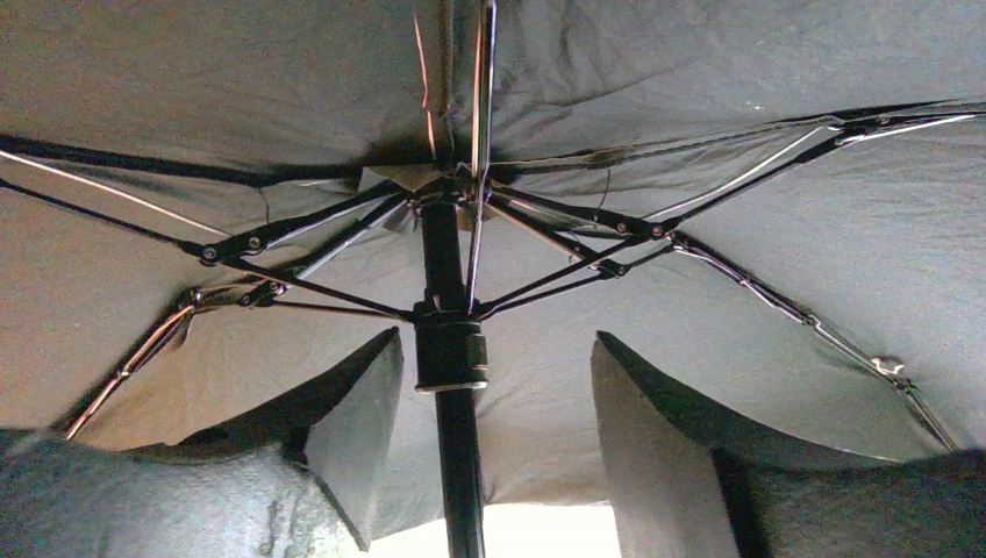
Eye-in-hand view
Question: how far do the fingers have to go forward to get to the umbrella near x=720, y=142
Use millimeters. A rough figure will do.
Answer: roughly 95 millimeters

Question: How far does the TCP still need to travel forward to reach the level of the thin black shaft near x=440, y=220? Use millimeters. A rough figure will do.
Answer: roughly 48 millimeters

Question: side-to-side offset of the thin black shaft near x=440, y=220 from fingertips
Use millimeters. A rough figure will do.
Answer: 20 millimeters to the left

Question: Need the left-right offset of the umbrella near x=720, y=142 wrt the fingertips. Use millimeters. A rough figure will do.
Answer: 91 millimeters to the right

